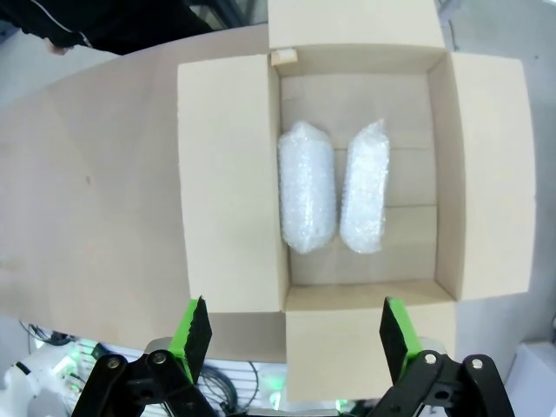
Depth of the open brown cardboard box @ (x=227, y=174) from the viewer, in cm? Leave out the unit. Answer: 39.1
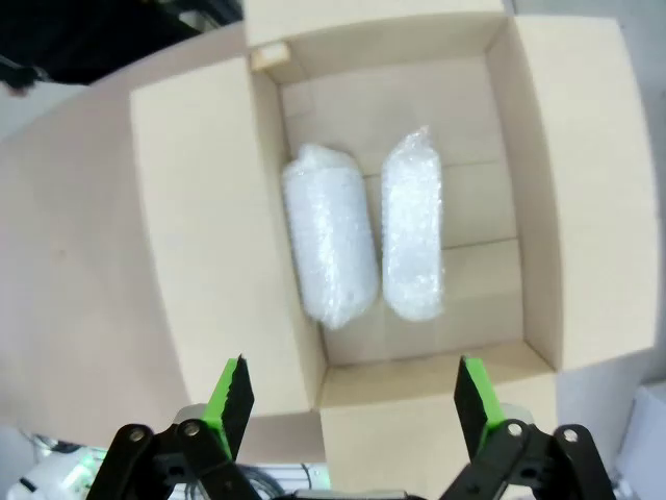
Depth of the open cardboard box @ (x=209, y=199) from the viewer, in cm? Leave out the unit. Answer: 32.1
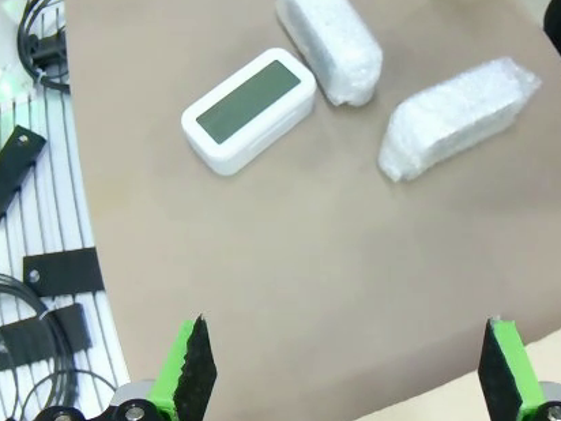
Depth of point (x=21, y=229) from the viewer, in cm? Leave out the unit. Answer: 64.9
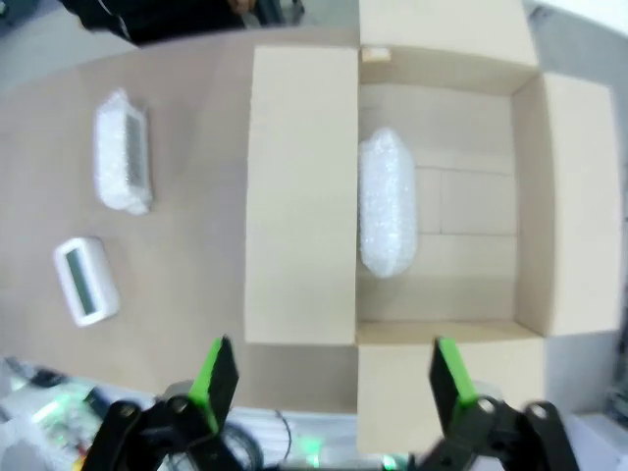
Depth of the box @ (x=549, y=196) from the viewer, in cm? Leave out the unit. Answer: 38.1
